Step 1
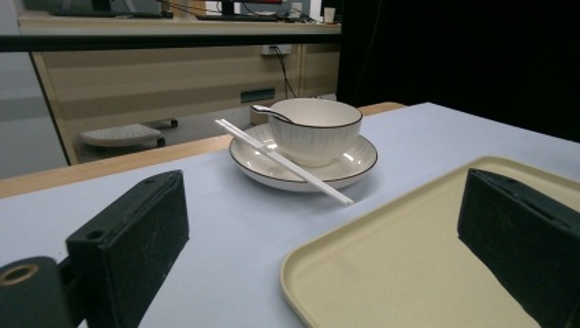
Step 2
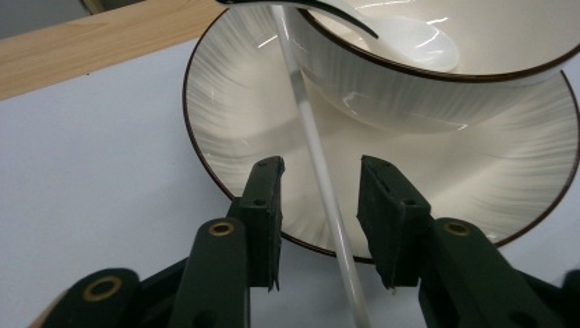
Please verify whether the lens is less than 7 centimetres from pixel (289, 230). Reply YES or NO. NO
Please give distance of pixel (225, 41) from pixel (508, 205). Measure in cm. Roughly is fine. 16 centimetres
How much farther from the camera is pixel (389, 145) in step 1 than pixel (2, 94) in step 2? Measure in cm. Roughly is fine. 26 centimetres
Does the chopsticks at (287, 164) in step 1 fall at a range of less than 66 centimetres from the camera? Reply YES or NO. YES
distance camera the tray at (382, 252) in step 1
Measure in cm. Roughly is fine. 25 centimetres
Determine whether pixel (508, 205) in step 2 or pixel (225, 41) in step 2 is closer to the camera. Pixel (508, 205) in step 2
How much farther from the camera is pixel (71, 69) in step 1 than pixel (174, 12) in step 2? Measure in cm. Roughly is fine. 86 centimetres
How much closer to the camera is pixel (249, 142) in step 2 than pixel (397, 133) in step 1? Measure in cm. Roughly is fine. 36 centimetres
